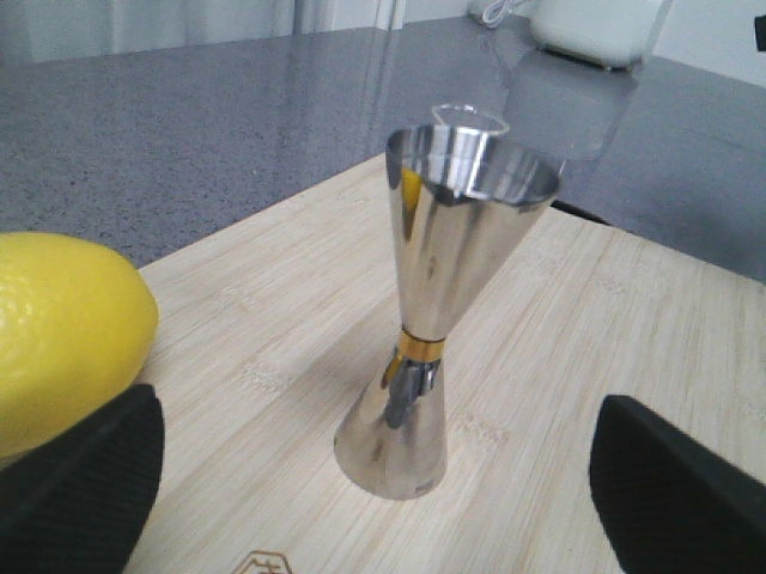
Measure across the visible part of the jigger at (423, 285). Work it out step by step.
Actual size: about 12.5 cm
Edges: (348, 477), (485, 131)
Size in the image = sqrt((485 - 348)^2 + (477 - 131)^2) = 372 px
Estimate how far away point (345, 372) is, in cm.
24.7
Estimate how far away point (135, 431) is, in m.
0.101
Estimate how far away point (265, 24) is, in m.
0.756
